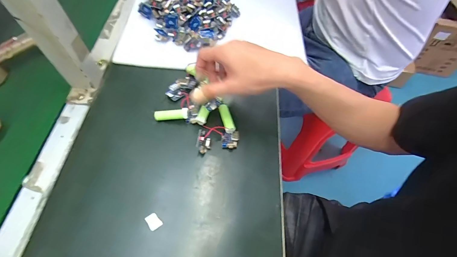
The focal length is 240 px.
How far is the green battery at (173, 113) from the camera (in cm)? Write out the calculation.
Edges: (153, 115), (187, 113)
Actual size ≈ 5.2 cm
Size in the image = √((187 - 153)² + (115 - 113)²) = 34 px
Depth = focal length · actual size / size in the image = 240 · 5.2 / 34 = 36.7 cm
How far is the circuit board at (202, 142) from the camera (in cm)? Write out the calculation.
Edges: (205, 130), (201, 155)
Actual size ≈ 3.7 cm
Size in the image = √((205 - 201)² + (155 - 130)²) = 25 px
Depth = focal length · actual size / size in the image = 240 · 3.7 / 25 = 35.5 cm
